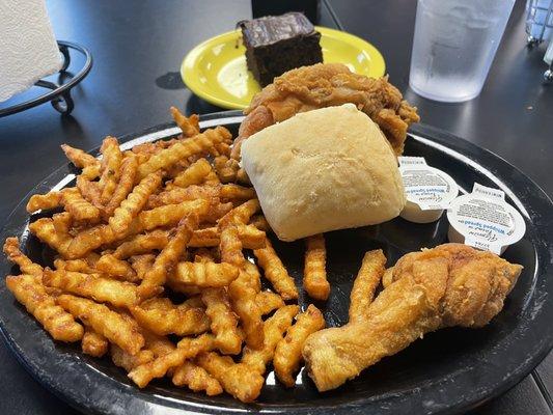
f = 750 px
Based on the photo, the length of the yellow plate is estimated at 17.2 cm.
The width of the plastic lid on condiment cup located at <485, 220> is 4.6 cm.
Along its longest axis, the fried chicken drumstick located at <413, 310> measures 10.8 cm.
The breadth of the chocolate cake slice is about 6.2 cm.
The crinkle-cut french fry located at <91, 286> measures 1.2 cm across.
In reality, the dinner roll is 8.7 cm wide.
